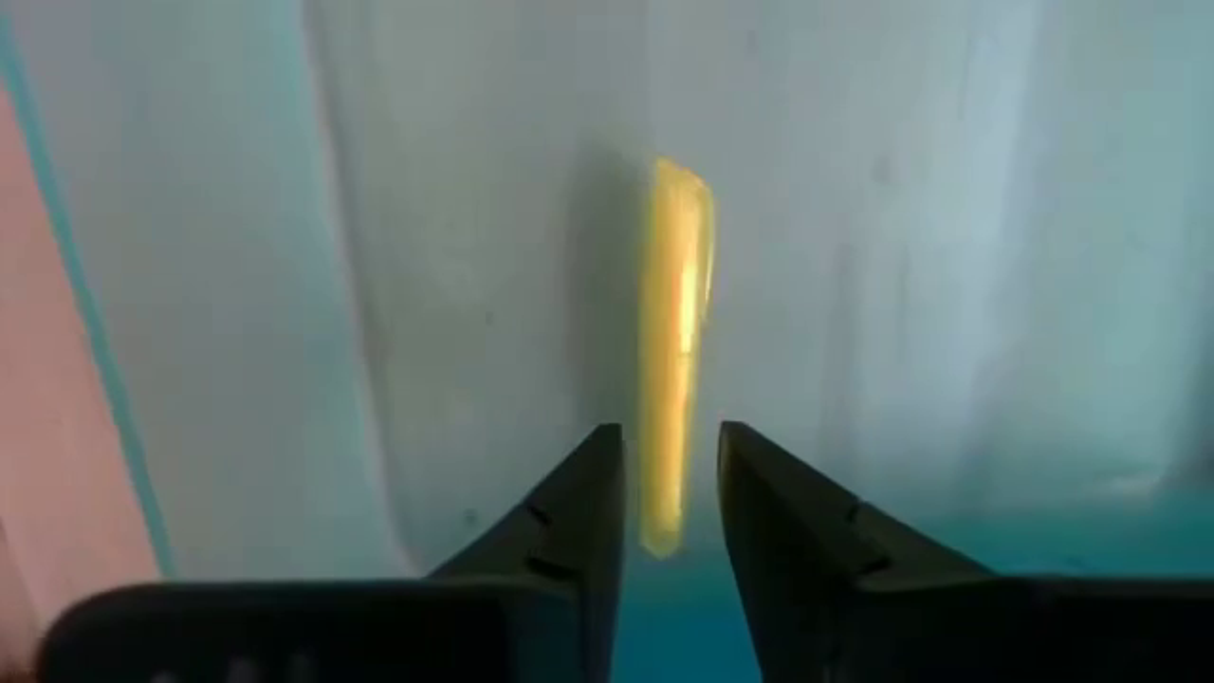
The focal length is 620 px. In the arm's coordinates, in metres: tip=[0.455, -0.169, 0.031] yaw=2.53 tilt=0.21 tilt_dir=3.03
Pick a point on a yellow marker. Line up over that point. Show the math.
Yellow marker: pixel (674, 342)
Spot straight below the gripper: (644, 392)
Error right in the picture: about 0.006 m
Error up in the picture: about 0.012 m
Picture right, in the arm's axes = (cos(yaw), sin(yaw)) = (cos(2.53), sin(2.53)) = (-0.819, 0.574)
Picture up, in the arm's axes = (-sin(yaw), cos(yaw)) = (-0.574, -0.819)
Move = error right * picture right + error up * picture up = 0.006 * (-0.819, 0.574) + 0.012 * (-0.574, -0.819) = (-0.012, -0.006) m
New position = tip + move = (0.455, -0.169) + (-0.012, -0.006) = (0.443, -0.175) m
Length of the move = sqrt((-0.012)^2 + (-0.006)^2) = 0.013 m
Lined up already (within 0.02 m)? 0.013 < 0.02, so yes
